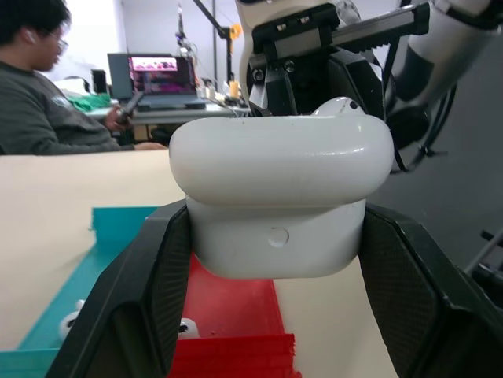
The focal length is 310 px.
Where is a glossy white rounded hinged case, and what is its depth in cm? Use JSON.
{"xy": [281, 193], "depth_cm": 7.4}
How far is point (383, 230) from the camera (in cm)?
8.0
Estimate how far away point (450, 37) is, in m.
0.263
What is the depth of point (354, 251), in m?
0.091
